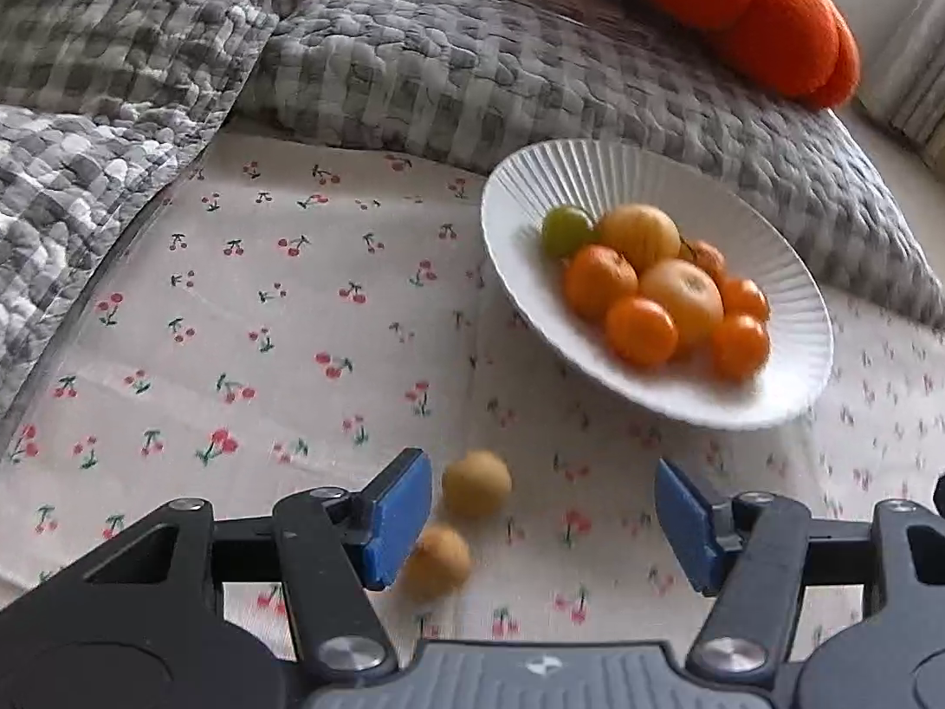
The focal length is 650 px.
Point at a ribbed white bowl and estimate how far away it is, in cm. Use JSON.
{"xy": [593, 176], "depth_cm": 39.2}
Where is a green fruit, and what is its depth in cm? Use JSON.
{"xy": [564, 230], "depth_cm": 33.3}
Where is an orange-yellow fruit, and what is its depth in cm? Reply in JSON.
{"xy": [680, 285], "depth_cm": 32.4}
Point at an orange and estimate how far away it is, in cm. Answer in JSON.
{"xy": [641, 332], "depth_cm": 29.8}
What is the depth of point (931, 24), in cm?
181.7
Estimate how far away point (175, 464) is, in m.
0.220
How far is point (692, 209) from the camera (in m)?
0.409
